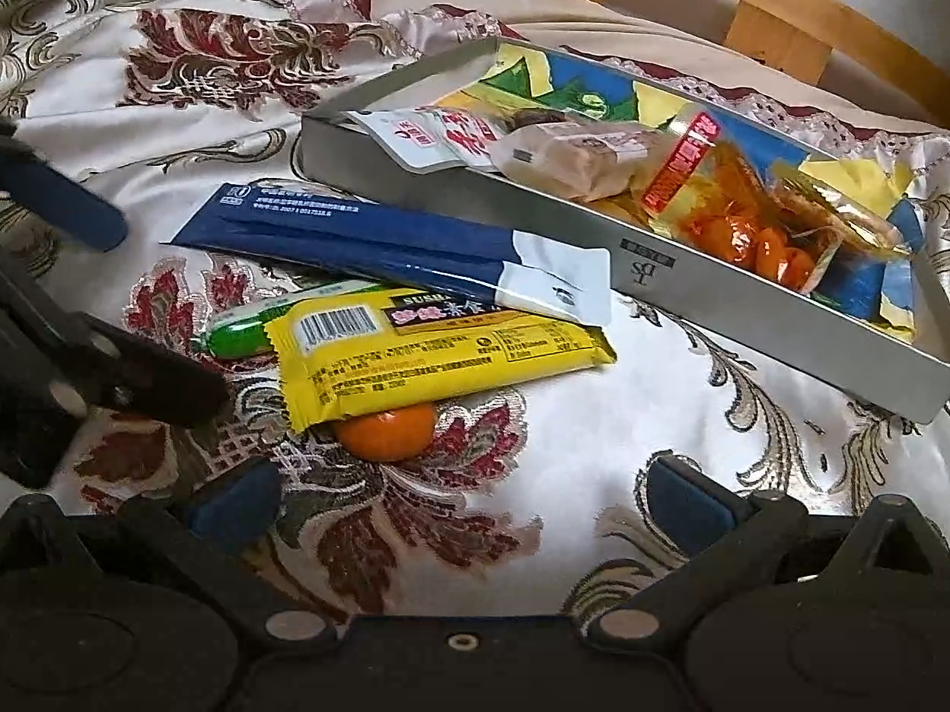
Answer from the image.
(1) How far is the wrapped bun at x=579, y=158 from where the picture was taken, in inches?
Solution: 9.4 in
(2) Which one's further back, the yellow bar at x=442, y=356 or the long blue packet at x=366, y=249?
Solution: The long blue packet
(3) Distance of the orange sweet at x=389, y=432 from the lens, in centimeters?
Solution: 16.6 cm
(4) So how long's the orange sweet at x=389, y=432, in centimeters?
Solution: 2.9 cm
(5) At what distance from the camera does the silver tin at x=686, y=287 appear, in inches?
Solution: 8.7 in
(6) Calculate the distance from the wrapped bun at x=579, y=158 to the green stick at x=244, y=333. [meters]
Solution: 0.156 m
